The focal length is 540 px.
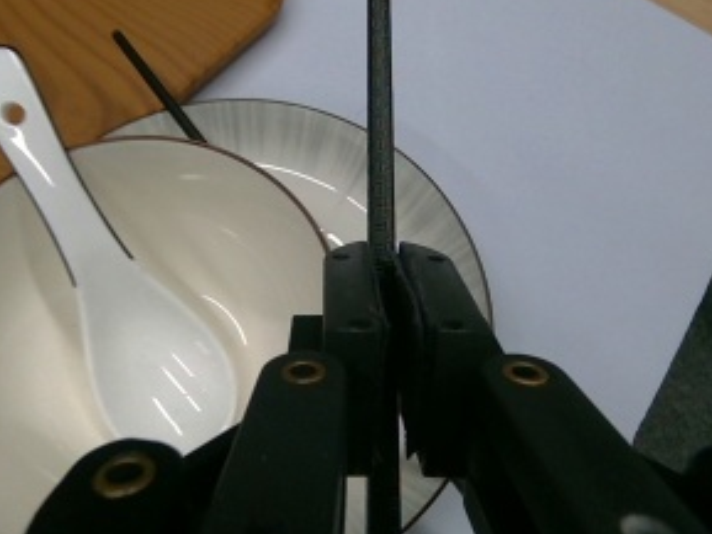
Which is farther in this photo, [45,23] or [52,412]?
[45,23]

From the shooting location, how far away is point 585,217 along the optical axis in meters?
0.25

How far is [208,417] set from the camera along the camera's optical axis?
0.564ft

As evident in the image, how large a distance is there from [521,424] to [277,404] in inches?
1.15

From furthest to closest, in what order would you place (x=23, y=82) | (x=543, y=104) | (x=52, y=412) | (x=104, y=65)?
(x=543, y=104) > (x=104, y=65) > (x=52, y=412) > (x=23, y=82)

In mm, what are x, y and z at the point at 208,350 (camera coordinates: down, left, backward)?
(28, 49, -174)

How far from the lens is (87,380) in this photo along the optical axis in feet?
0.58

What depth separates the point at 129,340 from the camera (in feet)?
0.55

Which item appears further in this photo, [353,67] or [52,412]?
[353,67]

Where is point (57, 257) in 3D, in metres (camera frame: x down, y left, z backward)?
(-0.003, 0.098, -0.171)

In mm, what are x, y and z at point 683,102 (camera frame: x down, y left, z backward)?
(-88, -175, -291)

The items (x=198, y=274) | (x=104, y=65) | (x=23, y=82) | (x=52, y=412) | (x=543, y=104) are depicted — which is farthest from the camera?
(x=543, y=104)

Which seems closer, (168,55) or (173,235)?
(173,235)

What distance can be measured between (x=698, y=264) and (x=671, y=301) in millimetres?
26

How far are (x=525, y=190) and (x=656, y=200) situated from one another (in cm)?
6.6

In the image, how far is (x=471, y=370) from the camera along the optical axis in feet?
0.26

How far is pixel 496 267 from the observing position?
0.780 feet

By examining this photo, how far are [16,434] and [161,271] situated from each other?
0.224 ft

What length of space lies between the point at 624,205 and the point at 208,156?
0.20 metres

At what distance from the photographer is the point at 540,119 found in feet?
0.90

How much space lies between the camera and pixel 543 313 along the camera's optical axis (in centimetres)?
23.2

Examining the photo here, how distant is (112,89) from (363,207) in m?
0.13

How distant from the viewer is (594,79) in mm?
287
